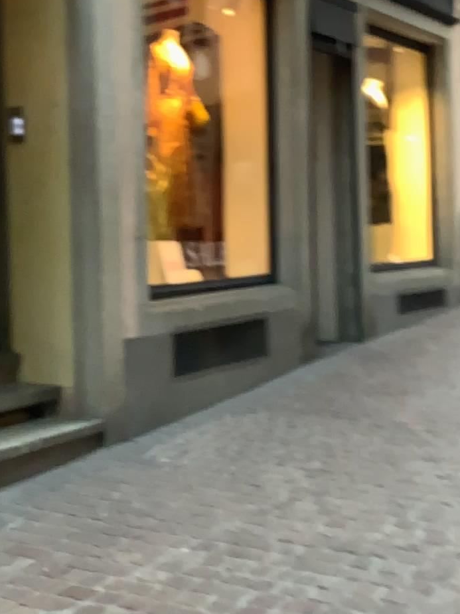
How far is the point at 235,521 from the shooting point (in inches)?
166

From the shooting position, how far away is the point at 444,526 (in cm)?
410

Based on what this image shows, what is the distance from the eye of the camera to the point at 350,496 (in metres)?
4.46

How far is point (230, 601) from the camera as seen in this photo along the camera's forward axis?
3.46 metres
